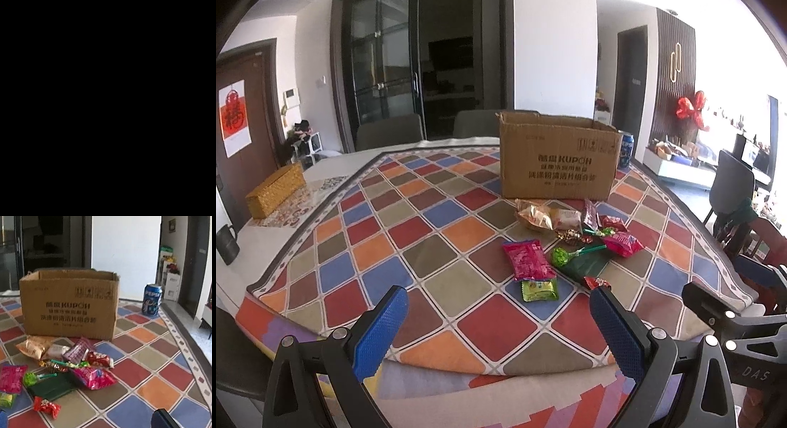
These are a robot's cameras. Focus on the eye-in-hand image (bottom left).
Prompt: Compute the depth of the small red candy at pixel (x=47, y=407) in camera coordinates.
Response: 214 mm

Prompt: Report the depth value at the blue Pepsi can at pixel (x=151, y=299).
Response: 594 mm

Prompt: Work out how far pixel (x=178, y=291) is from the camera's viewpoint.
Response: 3544 mm

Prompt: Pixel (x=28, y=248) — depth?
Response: 3361 mm

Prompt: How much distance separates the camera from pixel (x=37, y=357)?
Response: 319 mm

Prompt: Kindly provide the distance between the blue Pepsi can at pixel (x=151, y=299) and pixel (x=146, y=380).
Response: 346 mm

